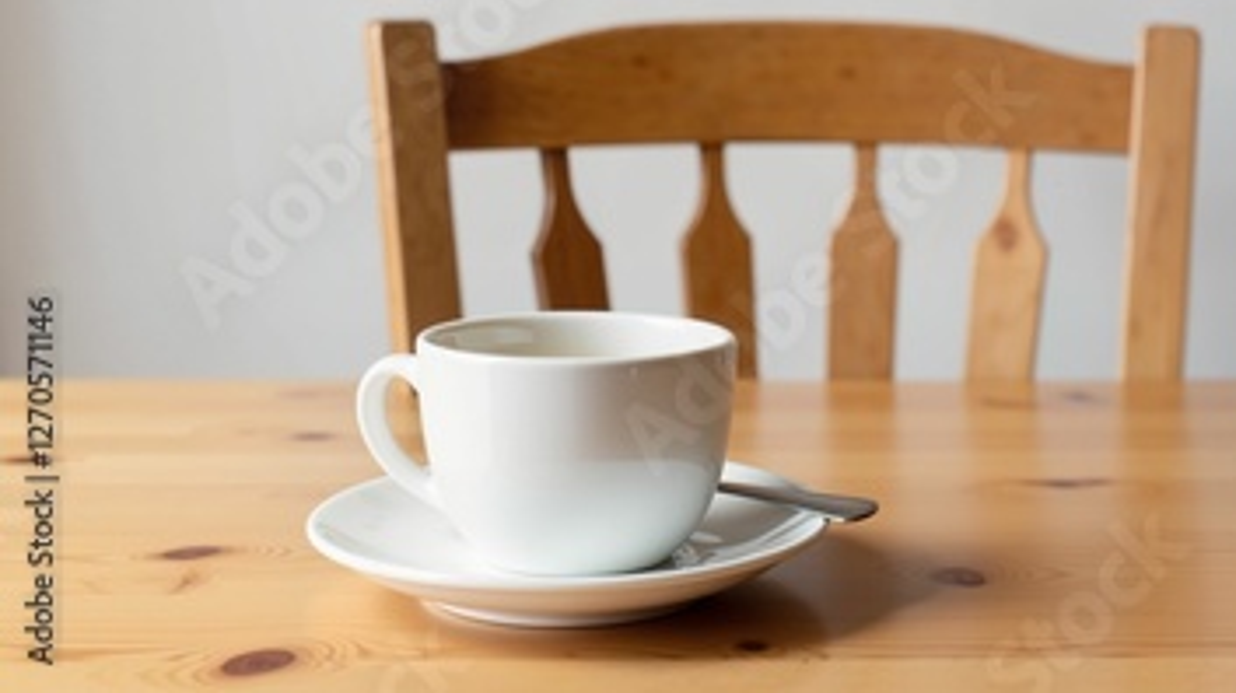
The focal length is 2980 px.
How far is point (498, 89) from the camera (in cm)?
140.3
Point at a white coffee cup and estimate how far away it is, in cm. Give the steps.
Position in the image: (561, 435)
Endpoints: (362, 428), (726, 439)
Apparent span = sqrt((726 - 362)^2 + (439 - 428)^2) = 364 px
Real span: about 11.2 cm
Depth = focal length * real span / apparent span = 2980 * 11.2 / 364 = 91.7 cm
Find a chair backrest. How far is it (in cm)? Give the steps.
Position in the image: (796, 106)
Endpoints: (383, 141), (1188, 183)
Apparent span = sqrt((1188 - 383)^2 + (183 - 141)^2) = 806 px
Real span: about 38.9 cm
Depth = focal length * real span / apparent span = 2980 * 38.9 / 806 = 143.8 cm
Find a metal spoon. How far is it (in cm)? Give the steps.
Position in the image: (803, 498)
Endpoints: (719, 484), (873, 512)
Apparent span = sqrt((873 - 719)^2 + (512 - 484)^2) = 157 px
Real span: about 5.1 cm
Depth = focal length * real span / apparent span = 2980 * 5.1 / 157 = 96.8 cm
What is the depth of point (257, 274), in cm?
189.0
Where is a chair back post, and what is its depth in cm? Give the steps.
Position in the image: (1160, 204)
Endpoints: (1150, 379), (1167, 26)
Apparent span = sqrt((1167 - 1150)^2 + (379 - 26)^2) = 353 px
Real span: about 17.0 cm
Depth = focal length * real span / apparent span = 2980 * 17.0 / 353 = 143.5 cm
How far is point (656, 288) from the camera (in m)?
1.89
